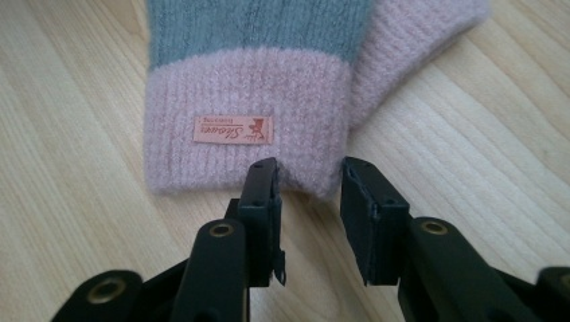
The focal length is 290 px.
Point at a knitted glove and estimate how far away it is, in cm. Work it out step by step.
Position in the image: (252, 57)
Endpoints: (146, 94), (346, 98)
Span in pixels = √((346 - 146)² + (98 - 94)²) = 200 px
True span ≈ 8.2 cm
Depth = focal length · true span / span in pixels = 290 · 8.2 / 200 = 11.9 cm
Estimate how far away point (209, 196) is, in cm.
12.2
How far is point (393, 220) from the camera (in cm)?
6.9
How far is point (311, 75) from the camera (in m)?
0.109
